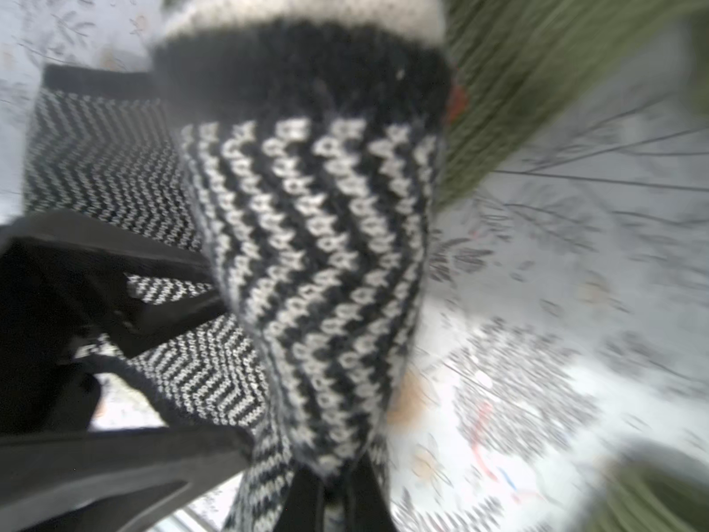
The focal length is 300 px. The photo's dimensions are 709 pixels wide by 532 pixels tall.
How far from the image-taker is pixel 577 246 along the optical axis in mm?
126

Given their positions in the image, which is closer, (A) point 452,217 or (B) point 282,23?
(B) point 282,23

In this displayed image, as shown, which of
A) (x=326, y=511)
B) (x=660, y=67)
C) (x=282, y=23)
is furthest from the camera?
(x=660, y=67)

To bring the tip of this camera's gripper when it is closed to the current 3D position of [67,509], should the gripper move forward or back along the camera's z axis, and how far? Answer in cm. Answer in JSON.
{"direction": "back", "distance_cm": 2.8}

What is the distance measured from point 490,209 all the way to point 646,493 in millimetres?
113

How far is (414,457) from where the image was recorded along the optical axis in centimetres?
16.5

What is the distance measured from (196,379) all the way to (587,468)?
0.230 m

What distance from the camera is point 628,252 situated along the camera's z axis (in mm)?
121

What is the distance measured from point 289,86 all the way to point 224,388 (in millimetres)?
204

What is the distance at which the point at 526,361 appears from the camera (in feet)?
0.456

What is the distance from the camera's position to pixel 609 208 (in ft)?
0.397

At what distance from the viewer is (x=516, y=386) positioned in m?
0.142

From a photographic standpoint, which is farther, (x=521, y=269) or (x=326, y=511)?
(x=521, y=269)

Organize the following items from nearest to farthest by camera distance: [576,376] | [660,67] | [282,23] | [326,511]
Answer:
[282,23]
[326,511]
[660,67]
[576,376]

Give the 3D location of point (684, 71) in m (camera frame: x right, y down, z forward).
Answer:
(0.110, -0.061, 0.109)

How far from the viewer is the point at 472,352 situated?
5.75 inches

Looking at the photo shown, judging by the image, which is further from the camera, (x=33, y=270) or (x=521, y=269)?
(x=521, y=269)

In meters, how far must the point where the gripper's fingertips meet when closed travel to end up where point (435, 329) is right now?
0.075

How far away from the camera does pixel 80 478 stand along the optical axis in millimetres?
66

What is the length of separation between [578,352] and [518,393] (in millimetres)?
30

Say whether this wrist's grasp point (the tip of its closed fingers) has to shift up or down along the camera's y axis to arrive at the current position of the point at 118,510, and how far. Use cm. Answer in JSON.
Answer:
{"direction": "down", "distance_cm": 2.1}

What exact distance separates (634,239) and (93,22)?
33.3 cm

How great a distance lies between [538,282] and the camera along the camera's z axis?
13.3 centimetres

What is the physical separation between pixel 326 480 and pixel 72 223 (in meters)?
0.101

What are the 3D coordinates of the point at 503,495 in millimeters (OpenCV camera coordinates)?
(72, 105, 152)

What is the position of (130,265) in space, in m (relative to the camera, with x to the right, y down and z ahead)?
(-0.069, 0.000, 0.086)

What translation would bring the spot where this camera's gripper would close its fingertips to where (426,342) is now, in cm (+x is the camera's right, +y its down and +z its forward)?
(4.2, -1.5, 5.8)
